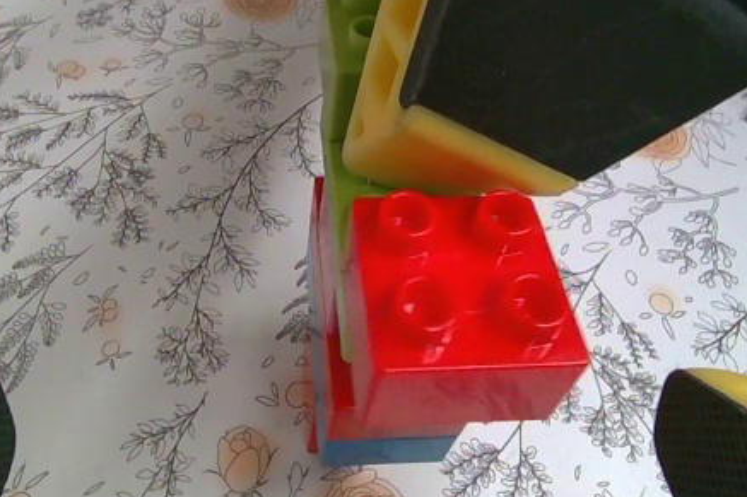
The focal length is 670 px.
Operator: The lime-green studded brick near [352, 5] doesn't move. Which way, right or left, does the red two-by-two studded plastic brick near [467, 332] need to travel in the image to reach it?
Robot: left
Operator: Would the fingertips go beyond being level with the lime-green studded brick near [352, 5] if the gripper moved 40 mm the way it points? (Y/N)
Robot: N
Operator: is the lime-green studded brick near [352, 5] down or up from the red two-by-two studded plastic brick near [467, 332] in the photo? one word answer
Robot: up
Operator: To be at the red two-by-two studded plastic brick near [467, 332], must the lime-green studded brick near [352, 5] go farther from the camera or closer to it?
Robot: closer
